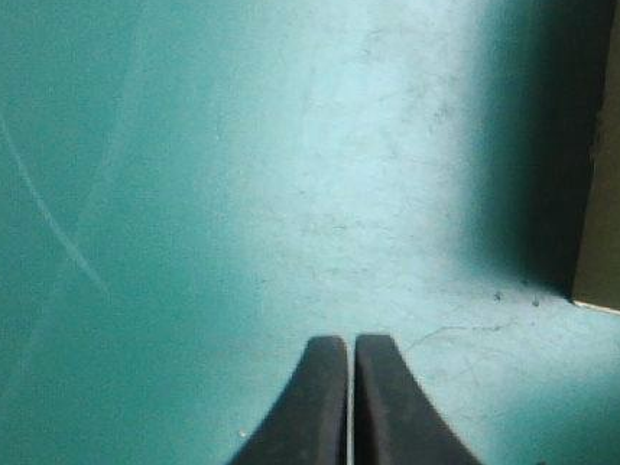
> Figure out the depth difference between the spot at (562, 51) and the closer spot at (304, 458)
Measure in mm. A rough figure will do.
216
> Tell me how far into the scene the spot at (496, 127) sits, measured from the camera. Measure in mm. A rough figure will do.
293
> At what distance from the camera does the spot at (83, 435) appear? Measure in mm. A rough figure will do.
272
